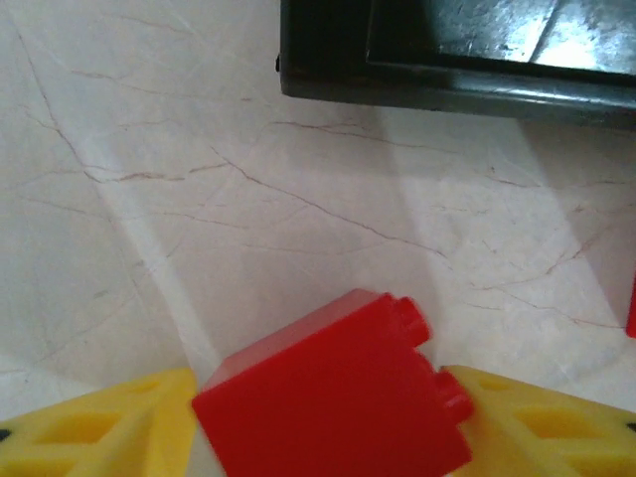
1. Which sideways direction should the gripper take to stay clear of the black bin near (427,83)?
left
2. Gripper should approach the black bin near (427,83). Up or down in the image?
up
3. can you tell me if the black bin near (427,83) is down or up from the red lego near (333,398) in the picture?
up
